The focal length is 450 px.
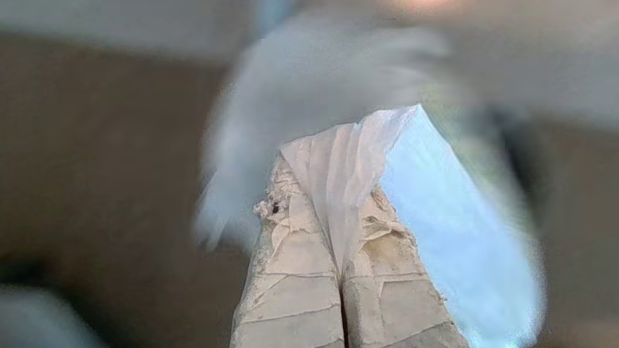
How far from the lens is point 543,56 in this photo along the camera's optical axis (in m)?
0.902

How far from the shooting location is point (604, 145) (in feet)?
2.999

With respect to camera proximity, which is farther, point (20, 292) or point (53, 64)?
point (53, 64)

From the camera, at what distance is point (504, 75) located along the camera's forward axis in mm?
885

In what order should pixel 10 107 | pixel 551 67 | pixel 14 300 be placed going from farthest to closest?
1. pixel 551 67
2. pixel 10 107
3. pixel 14 300

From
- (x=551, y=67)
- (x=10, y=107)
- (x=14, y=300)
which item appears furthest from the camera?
(x=551, y=67)

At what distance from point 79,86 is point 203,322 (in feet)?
1.528

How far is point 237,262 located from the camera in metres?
0.776

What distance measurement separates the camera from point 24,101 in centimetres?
74.4

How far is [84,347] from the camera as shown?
0.499m

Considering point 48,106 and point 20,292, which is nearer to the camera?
point 20,292

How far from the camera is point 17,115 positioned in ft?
2.430

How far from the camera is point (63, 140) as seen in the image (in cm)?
74.8

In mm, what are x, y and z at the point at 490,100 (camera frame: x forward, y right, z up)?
(874, 343, 140)

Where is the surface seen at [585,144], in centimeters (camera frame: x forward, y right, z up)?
(90.6, 54.1, 5.8)

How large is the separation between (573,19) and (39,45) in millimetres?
1014

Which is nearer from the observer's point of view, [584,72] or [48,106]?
[48,106]

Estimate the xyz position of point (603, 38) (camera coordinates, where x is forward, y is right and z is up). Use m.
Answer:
(0.928, 0.589, 0.272)

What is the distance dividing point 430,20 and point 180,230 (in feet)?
1.999

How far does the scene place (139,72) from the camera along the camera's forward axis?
776 mm

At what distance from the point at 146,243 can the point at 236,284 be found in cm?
17.0

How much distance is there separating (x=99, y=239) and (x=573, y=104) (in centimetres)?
92.5

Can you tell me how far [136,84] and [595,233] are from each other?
0.914 metres
